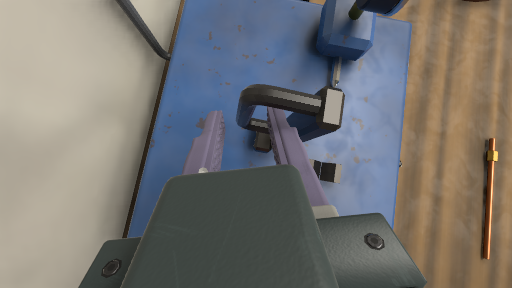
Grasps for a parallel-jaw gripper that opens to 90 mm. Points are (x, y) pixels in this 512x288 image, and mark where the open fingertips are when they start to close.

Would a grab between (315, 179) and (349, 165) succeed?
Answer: No

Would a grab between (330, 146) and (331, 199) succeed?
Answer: Yes

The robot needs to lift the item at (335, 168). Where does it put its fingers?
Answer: [[322, 198], [339, 148]]

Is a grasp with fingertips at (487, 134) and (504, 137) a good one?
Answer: No

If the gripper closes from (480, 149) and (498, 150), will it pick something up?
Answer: No

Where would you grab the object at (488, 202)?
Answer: [[478, 195], [499, 198]]

